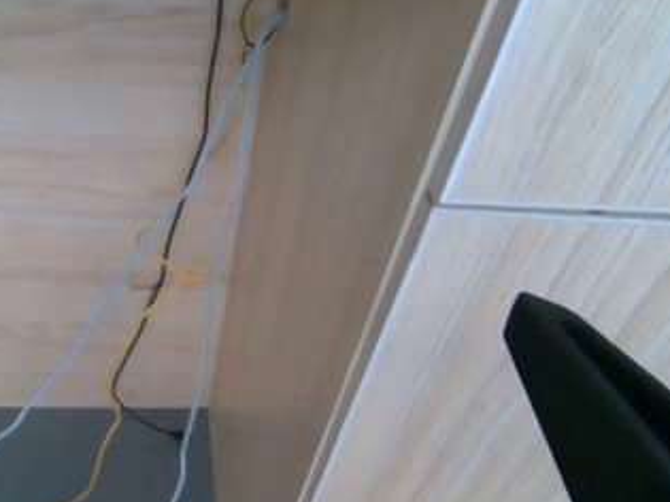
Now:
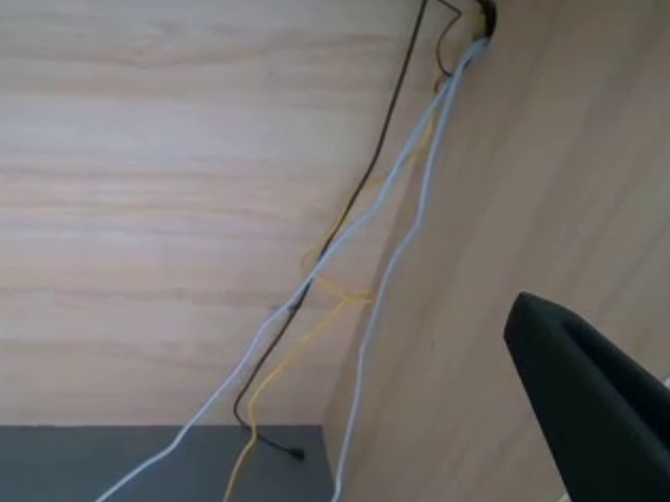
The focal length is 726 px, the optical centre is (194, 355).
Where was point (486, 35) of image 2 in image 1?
[284, 5]
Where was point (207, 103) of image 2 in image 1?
[28, 77]
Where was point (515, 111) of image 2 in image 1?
[300, 80]
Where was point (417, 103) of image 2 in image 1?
[229, 75]
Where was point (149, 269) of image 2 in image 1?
[3, 247]
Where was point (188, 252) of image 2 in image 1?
[38, 229]
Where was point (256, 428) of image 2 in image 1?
[140, 411]
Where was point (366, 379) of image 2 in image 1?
[228, 360]
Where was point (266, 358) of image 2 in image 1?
[139, 339]
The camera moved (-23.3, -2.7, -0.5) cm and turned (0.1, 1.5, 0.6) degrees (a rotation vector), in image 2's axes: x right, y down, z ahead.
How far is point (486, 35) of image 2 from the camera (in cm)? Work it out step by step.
Same point in image 1: (284, 5)
Lens distortion: small
Corrected for the turn = (284, 5) rotated by (-0.1, -1.5, -0.6) degrees = (261, 7)
Disparity in x = 261 - 486 = -225 px
Pixels from centre = 261 - 194 = 67 px
Depth = (focal length * move right - pixels from centre * move ahead) / disparity = (726 * (-23.3) - 67 * (-0.5)) / (-225) = (-16915.8 - (-33.5)) / (-225) = -16882.3 / (-225) = 75.0 cm
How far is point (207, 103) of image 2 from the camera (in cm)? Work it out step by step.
Same point in image 1: (28, 77)
Lens distortion: small
Corrected for the turn = (28, 77) rotated by (-0.1, -1.5, -0.6) degrees = (5, 79)
Disparity in x = 5 - 207 = -202 px
Pixels from centre = 5 - 194 = -189 px
Depth = (focal length * move right - pixels from centre * move ahead) / disparity = (726 * (-23.3) - (-189) * (-0.5)) / (-202) = (-16915.8 - 94.5) / (-202) = -17010.3 / (-202) = 84.2 cm
